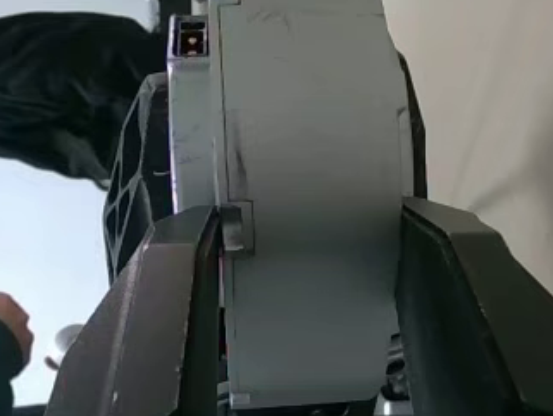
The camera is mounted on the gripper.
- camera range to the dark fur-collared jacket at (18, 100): 106.1 cm
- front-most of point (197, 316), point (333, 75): Point (197, 316)
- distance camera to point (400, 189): 9.3 cm
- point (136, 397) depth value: 6.3 cm
